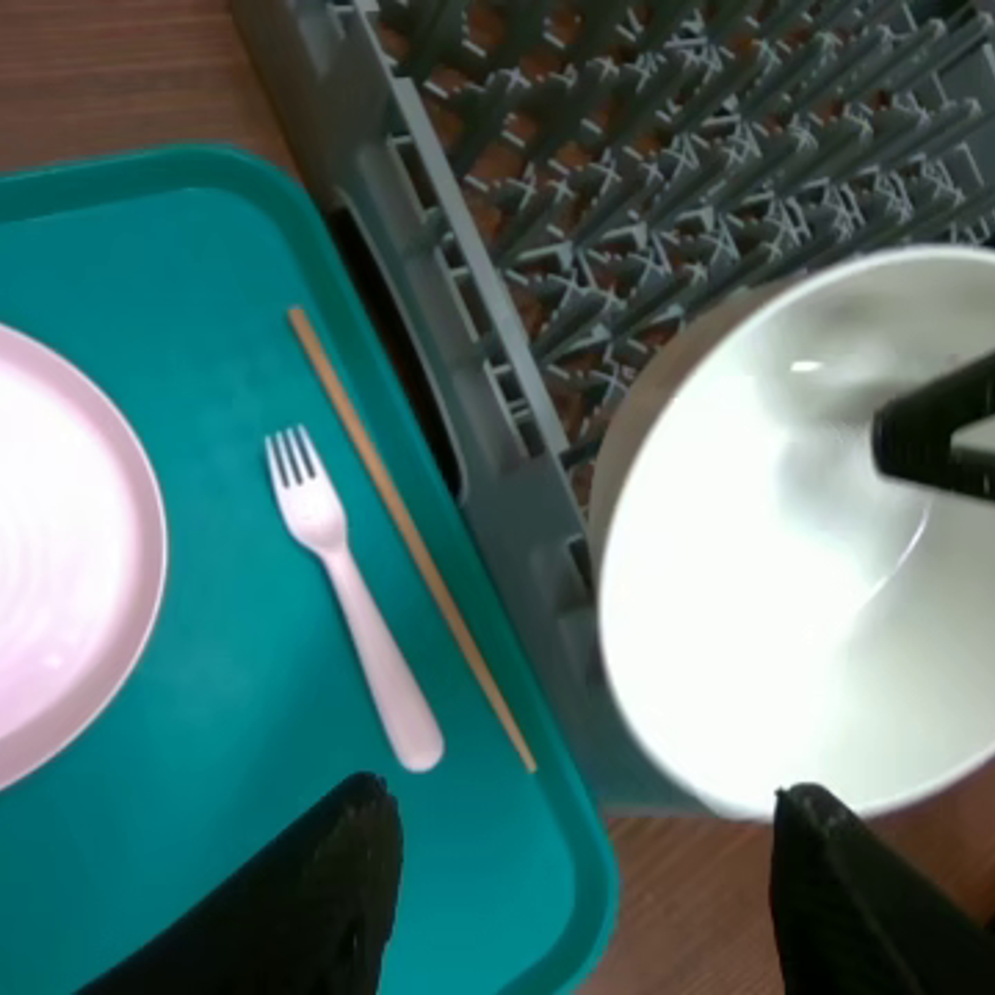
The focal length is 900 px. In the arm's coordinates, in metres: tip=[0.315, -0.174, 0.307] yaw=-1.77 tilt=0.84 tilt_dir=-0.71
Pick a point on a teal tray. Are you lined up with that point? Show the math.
Teal tray: at (147, 252)
Going straight down, the gripper lands at: (217, 749)
Error right in the picture ≈ -0.051 m
Error up in the picture ≈ 0.207 m
Picture right, in the arm's axes = (cos(yaw), sin(yaw)) = (cos(-1.77), sin(-1.77)) = (-0.198, -0.980)
Picture up, in the arm's axes = (-sin(yaw), cos(yaw)) = (0.980, -0.198)
Move = error right × picture right + error up × picture up = -0.051 × (-0.198, -0.980) + 0.207 × (0.980, -0.198) = (0.213, 0.009) m
New position = tip + move = (0.315, -0.174) + (0.213, 0.009) = (0.528, -0.165) m
Length of the move = √(0.213² + 0.009²) = 0.213 m
Lined up (within 0.02 m)? 0.213 ≥ 0.02, so no
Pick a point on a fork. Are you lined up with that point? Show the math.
Fork: at (313, 512)
Going straight down, the gripper lands at: (217, 749)
Error right in the picture ≈ 0.028 m
Error up in the picture ≈ 0.100 m
Picture right, in the arm's axes = (cos(yaw), sin(yaw)) = (cos(-1.77), sin(-1.77)) = (-0.198, -0.980)
Picture up, in the arm's axes = (-sin(yaw), cos(yaw)) = (0.980, -0.198)
Move = error right × picture right + error up × picture up = 0.028 × (-0.198, -0.980) + 0.100 × (0.980, -0.198) = (0.092, -0.047) m
New position = tip + move = (0.315, -0.174) + (0.092, -0.047) = (0.407, -0.221) m
Length of the move = √(0.092² + (-0.047)²) = 0.103 m
Lined up (within 0.02 m)? 0.103 ≥ 0.02, so no
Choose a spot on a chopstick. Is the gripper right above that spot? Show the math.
Chopstick: at (299, 319)
Going straight down, the gripper lands at: (217, 749)
Error right in the picture ≈ 0.015 m
Error up in the picture ≈ 0.190 m
Picture right, in the arm's axes = (cos(yaw), sin(yaw)) = (cos(-1.77), sin(-1.77)) = (-0.198, -0.980)
Picture up, in the arm's axes = (-sin(yaw), cos(yaw)) = (0.980, -0.198)
Move = error right × picture right + error up × picture up = 0.015 × (-0.198, -0.980) + 0.190 × (0.980, -0.198) = (0.183, -0.052) m
New position = tip + move = (0.315, -0.174) + (0.183, -0.052) = (0.498, -0.226) m
Length of the move = √(0.183² + (-0.052)²) = 0.190 m
Lined up (within 0.02 m)? 0.190 ≥ 0.02, so no
